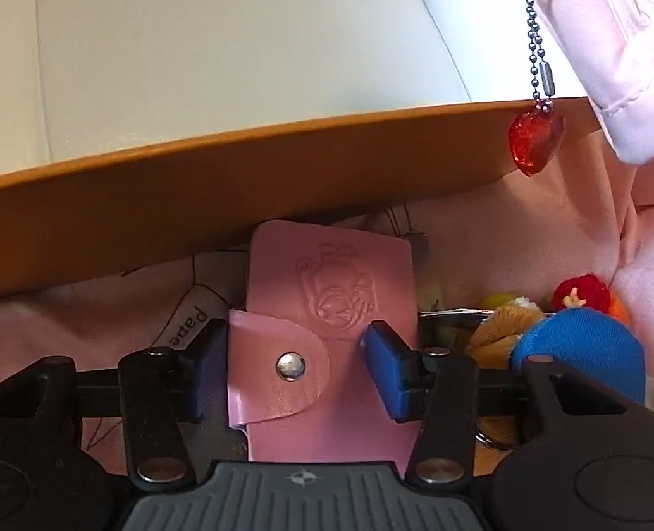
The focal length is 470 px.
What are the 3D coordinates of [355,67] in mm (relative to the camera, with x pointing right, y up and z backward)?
(16, 105, -235)

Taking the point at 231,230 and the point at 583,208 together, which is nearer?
the point at 231,230

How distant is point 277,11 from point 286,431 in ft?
0.67

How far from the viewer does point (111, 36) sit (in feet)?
0.60

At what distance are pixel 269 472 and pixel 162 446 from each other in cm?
1.9

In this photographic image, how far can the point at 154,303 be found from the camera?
0.560ft

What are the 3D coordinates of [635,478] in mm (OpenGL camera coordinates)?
(46, -33, -54)

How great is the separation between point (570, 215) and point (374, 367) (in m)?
0.20

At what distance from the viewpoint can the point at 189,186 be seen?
0.310ft

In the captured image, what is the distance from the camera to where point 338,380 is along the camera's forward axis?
145 millimetres

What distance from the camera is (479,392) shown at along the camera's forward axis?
0.09m

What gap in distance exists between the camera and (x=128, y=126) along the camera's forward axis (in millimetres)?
182

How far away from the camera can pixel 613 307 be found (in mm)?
216

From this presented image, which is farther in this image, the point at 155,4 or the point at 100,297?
the point at 155,4

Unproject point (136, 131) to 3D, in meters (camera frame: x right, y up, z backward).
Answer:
(-0.081, 0.056, -0.184)

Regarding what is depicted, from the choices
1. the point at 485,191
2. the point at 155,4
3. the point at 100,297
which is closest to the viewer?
the point at 100,297

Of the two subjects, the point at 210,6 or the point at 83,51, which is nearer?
the point at 83,51

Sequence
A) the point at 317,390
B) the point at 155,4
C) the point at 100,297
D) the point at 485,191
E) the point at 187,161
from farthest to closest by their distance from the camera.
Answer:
the point at 485,191
the point at 155,4
the point at 100,297
the point at 317,390
the point at 187,161

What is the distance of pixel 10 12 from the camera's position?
0.467 feet

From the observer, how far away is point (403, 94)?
24.4 centimetres

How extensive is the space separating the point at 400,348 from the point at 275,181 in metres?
0.05

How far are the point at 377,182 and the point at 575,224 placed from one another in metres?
0.18

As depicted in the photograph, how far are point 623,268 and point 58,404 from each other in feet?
0.97
